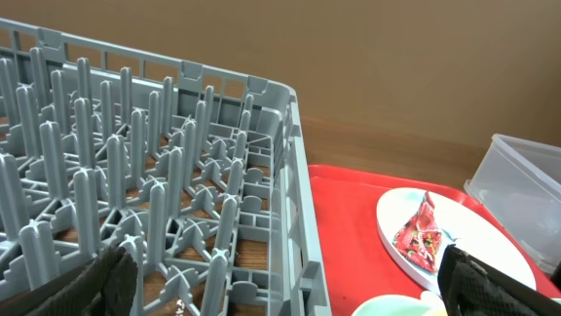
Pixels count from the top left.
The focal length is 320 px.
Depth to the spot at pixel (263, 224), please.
about 0.340 m

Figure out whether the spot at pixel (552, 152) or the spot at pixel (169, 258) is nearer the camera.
the spot at pixel (169, 258)

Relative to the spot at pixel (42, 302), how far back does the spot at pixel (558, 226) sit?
about 0.314 m

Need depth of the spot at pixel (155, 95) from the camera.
about 0.374 m

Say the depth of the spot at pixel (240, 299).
about 0.256 m

